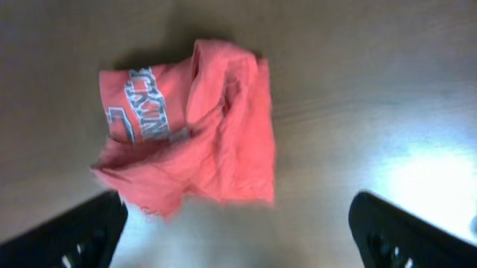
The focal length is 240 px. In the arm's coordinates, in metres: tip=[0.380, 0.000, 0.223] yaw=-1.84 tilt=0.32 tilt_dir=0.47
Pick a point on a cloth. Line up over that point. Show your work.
Cloth: at (191, 141)
Where the gripper would land: (273, 132)
Offset right in the picture ≈ -0.082 m
Offset up in the picture ≈ -0.005 m
Picture right, in the arm's axes = (cos(yaw), sin(yaw)) = (cos(-1.84), sin(-1.84)) = (-0.266, -0.964)
Picture up, in the arm's axes = (-sin(yaw), cos(yaw)) = (0.964, -0.266)
Move = offset right × picture right + offset up × picture up = -0.082 × (-0.266, -0.964) + (-0.005) × (0.964, -0.266) = (0.017, 0.080) m
Goal = tip + move = (0.380, 0.000) + (0.017, 0.080) = (0.397, 0.080) m
Length of the move = √(0.017² + 0.080²) = 0.082 m
Already lined up (within 0.02 m)? 0.082 ≥ 0.02, so no
